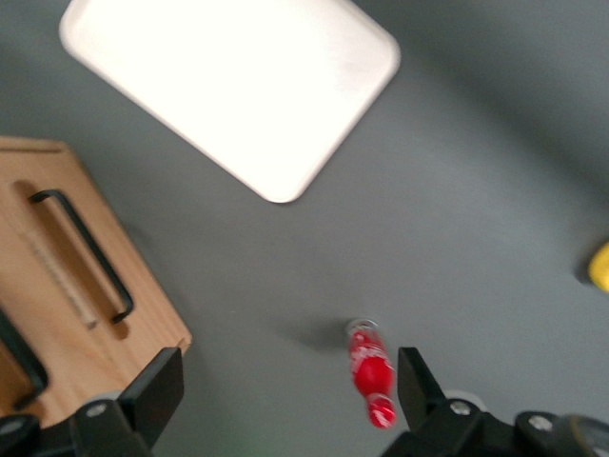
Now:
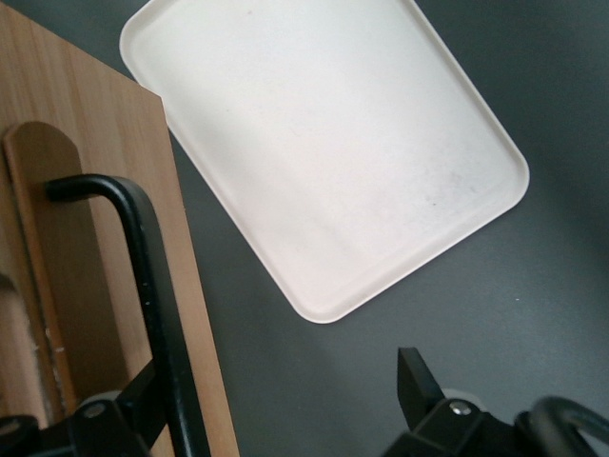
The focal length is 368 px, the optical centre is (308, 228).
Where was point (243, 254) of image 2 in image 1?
[215, 172]
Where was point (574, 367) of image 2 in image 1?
[466, 173]
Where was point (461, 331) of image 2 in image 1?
[386, 174]
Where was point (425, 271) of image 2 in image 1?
[347, 140]
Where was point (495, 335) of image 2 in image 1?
[409, 169]
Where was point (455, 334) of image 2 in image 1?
[382, 178]
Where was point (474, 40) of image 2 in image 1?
out of view
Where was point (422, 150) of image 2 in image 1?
[317, 52]
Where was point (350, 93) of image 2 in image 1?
[252, 25]
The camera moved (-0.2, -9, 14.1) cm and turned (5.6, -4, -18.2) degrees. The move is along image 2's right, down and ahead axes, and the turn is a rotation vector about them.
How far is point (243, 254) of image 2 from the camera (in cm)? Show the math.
In image 1: (215, 172)
Lens distortion: small
With the camera's turn undone = (215, 172) rotated by (-5.6, 4, 18.2) degrees = (258, 187)
Shift in y = 187 - 254 = -67 px
Pixels from centre = 187 - 228 = -41 px
Depth = (focal length * move down - pixels from centre * move ahead) / shift = (368 * (-9) - (-41) * 14.1) / (-67) = (-3312 - (-578.1)) / (-67) = -2733.9 / (-67) = 40.8 cm
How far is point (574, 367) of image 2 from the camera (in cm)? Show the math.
In image 1: (466, 173)
Lens distortion: small
With the camera's turn undone = (466, 173) rotated by (-5.6, 4, 18.2) degrees = (500, 265)
Shift in y = 265 - 367 = -102 px
Pixels from centre = 265 - 228 = 37 px
Depth = (focal length * move down - pixels from centre * move ahead) / shift = (368 * (-9) - 37 * 14.1) / (-102) = (-3312 - 521.7) / (-102) = -3833.7 / (-102) = 37.6 cm
